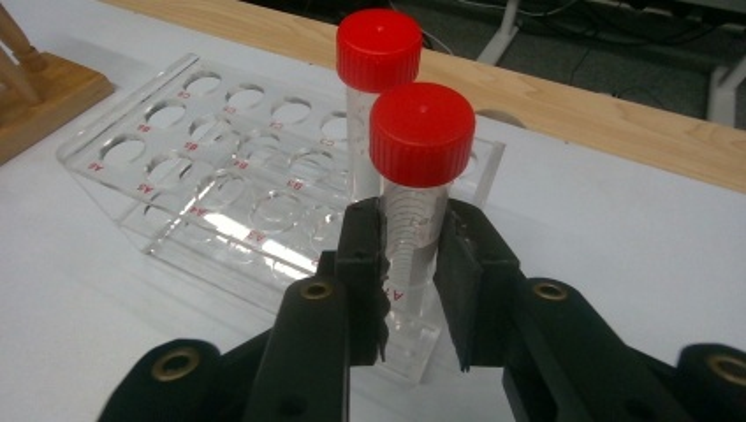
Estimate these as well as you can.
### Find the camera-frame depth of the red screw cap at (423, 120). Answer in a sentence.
The camera depth at the red screw cap at (423, 120) is 6.2 centimeters.

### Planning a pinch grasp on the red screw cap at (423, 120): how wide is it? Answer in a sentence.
From the image, the width of the red screw cap at (423, 120) is estimated at 1.6 centimeters.

